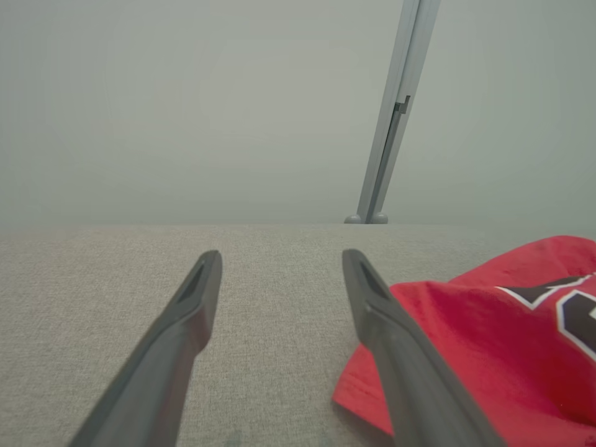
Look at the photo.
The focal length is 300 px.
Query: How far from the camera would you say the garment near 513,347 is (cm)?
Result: 19.2 cm
